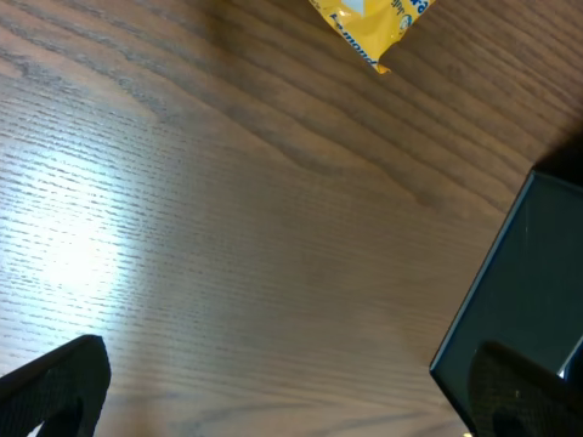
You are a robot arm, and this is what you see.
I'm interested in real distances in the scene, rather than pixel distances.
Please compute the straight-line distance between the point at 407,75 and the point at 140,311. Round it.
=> 0.21 m
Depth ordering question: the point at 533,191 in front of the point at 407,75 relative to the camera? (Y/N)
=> N
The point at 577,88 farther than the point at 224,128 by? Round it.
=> 0.04 m
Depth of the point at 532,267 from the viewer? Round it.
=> 0.24 m
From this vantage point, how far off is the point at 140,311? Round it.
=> 0.24 m
